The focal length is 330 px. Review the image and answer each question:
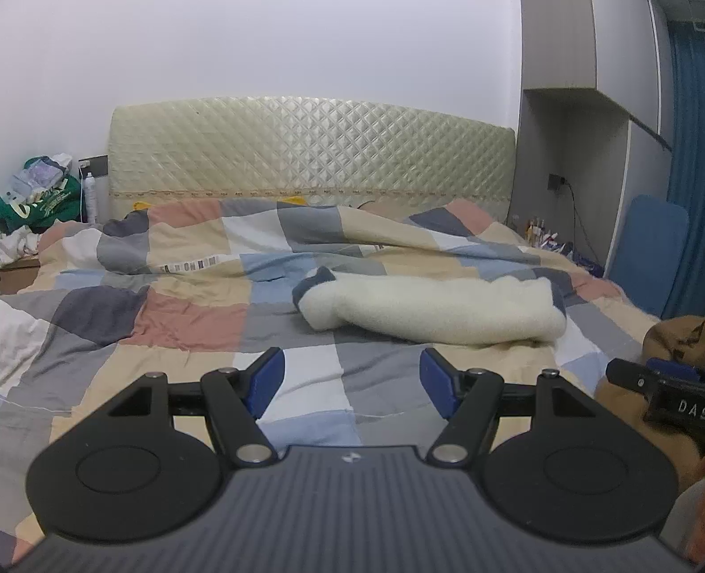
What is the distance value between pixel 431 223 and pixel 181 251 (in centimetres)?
80.8

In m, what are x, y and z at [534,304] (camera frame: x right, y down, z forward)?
(0.351, 0.037, 0.577)

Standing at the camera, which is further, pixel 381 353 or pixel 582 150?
pixel 582 150

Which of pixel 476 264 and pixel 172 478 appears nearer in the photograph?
pixel 172 478

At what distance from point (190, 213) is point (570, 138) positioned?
1.937 metres

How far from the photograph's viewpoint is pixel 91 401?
36.4cm

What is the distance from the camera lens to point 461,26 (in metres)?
1.226

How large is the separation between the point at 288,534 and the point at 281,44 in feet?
5.006

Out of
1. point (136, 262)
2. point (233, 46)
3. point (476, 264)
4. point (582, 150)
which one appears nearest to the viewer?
point (136, 262)

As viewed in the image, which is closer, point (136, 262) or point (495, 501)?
point (495, 501)

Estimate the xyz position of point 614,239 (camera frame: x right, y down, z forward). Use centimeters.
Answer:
(134.0, -23.3, 130.4)

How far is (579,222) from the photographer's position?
4.981ft

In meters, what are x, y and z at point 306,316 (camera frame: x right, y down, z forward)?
(-0.083, 0.054, 0.601)

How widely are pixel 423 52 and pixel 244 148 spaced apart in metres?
0.939

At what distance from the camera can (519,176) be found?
1546 mm

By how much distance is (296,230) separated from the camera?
920 millimetres

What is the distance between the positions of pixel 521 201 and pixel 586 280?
2.802 ft

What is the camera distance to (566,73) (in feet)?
3.462

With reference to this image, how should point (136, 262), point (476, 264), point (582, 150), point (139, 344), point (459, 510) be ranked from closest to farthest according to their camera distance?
point (459, 510) → point (139, 344) → point (136, 262) → point (476, 264) → point (582, 150)

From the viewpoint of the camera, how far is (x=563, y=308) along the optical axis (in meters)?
0.571

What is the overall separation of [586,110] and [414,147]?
109.2 centimetres

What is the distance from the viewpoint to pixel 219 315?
649 millimetres

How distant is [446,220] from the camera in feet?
3.773
